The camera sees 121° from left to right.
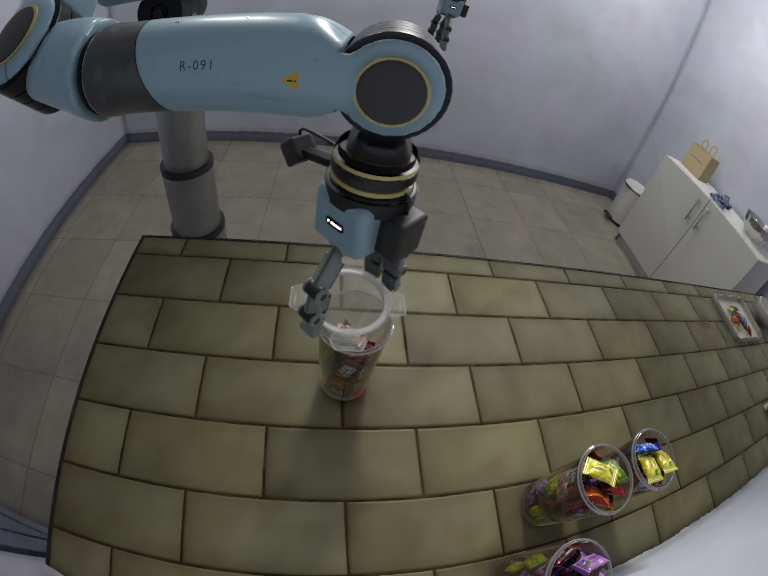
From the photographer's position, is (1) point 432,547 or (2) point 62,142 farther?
(2) point 62,142

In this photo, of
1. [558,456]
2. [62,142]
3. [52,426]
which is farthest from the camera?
[62,142]

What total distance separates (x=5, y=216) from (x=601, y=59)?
3.73 meters

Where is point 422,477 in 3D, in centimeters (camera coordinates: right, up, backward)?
(5.0, -24.6, -42.5)

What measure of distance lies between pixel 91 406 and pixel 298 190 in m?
1.80

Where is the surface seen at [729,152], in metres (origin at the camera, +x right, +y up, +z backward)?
(2.403, 0.943, -1.575)

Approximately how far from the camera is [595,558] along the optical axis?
24.1 cm

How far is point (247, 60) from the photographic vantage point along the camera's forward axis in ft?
0.54

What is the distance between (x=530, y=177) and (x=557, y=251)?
3.030ft

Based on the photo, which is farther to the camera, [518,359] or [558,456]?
[518,359]

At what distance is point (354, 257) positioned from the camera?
0.27 metres

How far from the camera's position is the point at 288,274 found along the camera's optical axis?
60.6 centimetres

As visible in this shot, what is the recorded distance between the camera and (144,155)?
6.738ft

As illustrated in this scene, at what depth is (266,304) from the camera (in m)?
0.56

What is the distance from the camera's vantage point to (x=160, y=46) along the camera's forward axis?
154mm

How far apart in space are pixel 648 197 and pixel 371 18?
218.6cm

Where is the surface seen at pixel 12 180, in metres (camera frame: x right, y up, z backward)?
(-1.803, 0.522, -1.037)

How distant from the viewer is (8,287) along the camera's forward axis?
1.10 meters

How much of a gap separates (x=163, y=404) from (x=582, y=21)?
286.4 cm

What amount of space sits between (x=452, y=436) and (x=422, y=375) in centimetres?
10.3

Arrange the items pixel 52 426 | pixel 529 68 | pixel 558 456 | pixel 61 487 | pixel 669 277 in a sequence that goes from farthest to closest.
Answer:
pixel 529 68 > pixel 669 277 > pixel 52 426 > pixel 558 456 > pixel 61 487

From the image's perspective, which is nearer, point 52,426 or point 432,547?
point 432,547

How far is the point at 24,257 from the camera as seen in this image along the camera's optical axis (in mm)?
1212
